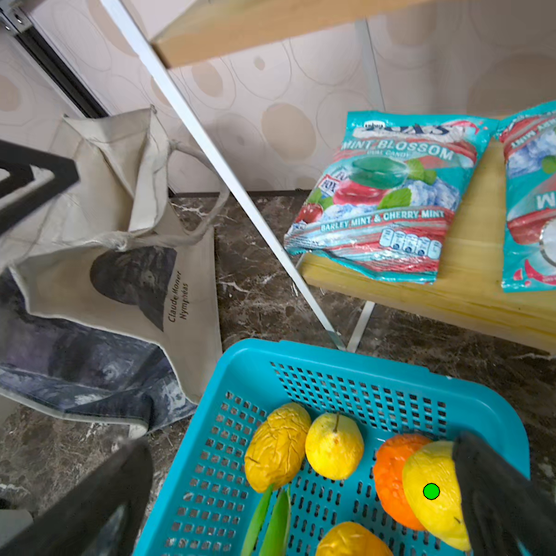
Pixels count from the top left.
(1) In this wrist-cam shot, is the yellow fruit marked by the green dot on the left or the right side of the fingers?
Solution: right
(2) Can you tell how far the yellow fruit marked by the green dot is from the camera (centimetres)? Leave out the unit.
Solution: 19.9
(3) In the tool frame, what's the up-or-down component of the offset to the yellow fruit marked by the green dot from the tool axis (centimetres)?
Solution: 11.8 down
